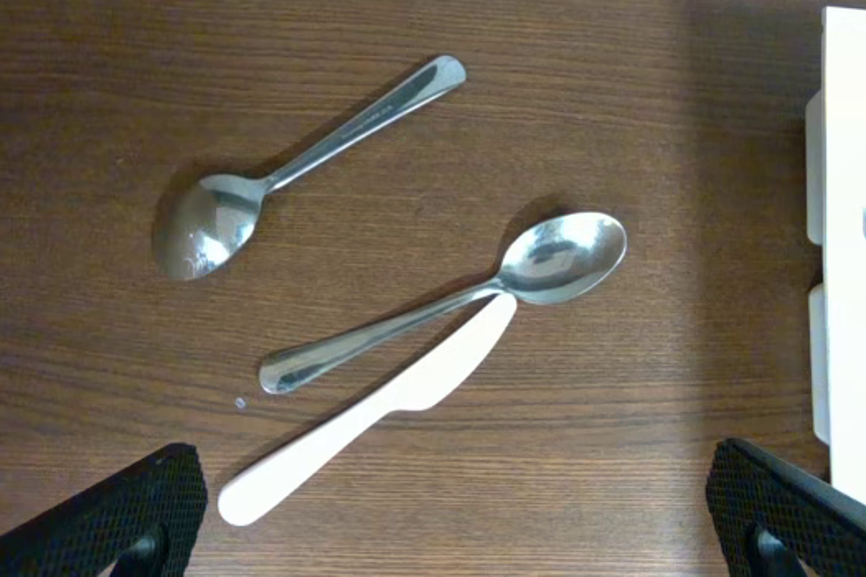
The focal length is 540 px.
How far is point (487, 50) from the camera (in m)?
0.293
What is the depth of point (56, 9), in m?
0.285
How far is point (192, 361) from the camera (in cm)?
26.9
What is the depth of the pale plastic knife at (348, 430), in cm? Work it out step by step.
Physical span: about 17.3 cm
Edge pixels: (223, 517), (511, 319)
Span in pixels = sqrt((511 - 223)^2 + (517 - 319)^2) = 349 px
Distance = focal length * physical span / span in pixels = 540 * 17.3 / 349 = 26.8 cm
